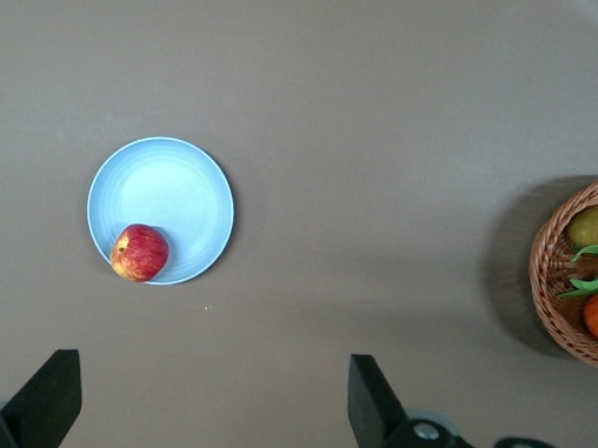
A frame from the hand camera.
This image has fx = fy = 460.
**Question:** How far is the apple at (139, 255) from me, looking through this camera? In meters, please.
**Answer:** 0.578 m

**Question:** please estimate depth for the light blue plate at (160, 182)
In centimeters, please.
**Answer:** 62.8 cm

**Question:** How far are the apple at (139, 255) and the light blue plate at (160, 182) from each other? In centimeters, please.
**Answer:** 10.9 cm

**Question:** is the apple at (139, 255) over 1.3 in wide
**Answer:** Yep

